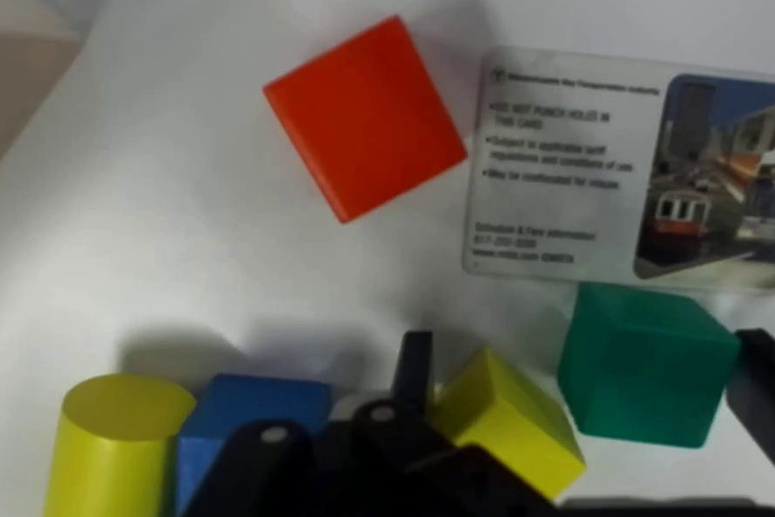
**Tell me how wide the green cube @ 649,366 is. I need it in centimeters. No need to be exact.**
approximately 4 cm

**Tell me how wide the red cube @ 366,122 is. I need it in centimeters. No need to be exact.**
approximately 3 cm

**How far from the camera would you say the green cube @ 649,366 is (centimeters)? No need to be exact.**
approximately 14 cm

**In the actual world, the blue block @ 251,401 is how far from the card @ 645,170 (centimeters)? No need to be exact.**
approximately 11 cm

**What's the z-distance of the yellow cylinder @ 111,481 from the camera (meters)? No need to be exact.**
approximately 0.14 m

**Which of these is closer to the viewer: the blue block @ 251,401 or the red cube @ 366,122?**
the red cube

